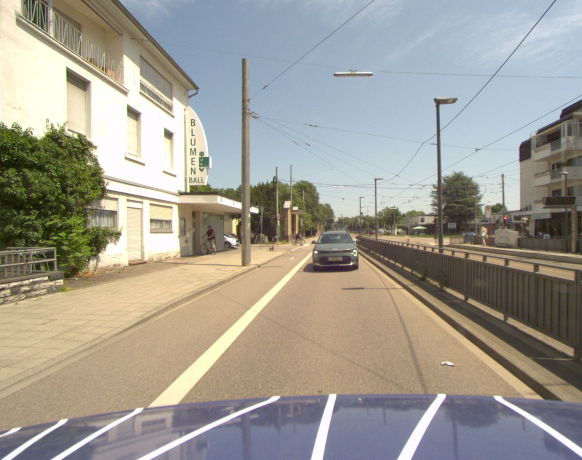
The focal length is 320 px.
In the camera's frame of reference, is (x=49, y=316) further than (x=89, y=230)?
No

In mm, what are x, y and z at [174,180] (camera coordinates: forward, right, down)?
(18183, -5965, -2614)

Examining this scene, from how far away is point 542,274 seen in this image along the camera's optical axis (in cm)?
1147

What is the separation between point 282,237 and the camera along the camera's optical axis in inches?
1537

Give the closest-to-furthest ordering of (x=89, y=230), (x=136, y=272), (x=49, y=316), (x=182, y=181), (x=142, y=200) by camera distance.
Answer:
(x=49, y=316)
(x=89, y=230)
(x=136, y=272)
(x=142, y=200)
(x=182, y=181)

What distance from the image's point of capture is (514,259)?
58.3 ft

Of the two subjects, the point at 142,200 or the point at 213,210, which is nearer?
the point at 142,200

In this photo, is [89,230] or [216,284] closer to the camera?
[216,284]

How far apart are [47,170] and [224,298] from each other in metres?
6.15

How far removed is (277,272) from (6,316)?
326 inches

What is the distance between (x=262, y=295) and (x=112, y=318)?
343 centimetres

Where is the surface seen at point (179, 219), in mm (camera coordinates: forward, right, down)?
(18514, -5830, -539)

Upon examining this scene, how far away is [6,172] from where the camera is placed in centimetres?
905

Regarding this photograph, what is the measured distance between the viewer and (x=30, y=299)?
25.4 ft

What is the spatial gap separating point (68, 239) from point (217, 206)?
1039cm

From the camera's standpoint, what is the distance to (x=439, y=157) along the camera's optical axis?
297 inches

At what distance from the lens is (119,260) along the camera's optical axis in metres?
13.7

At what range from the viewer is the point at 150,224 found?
52.3 feet

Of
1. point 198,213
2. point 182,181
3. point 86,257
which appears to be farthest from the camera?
point 198,213

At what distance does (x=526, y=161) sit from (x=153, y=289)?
42.7 metres

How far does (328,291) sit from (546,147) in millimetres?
33756

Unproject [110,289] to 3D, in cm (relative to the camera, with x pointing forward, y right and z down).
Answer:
(976, -489, 167)

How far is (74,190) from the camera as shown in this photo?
10.9 meters
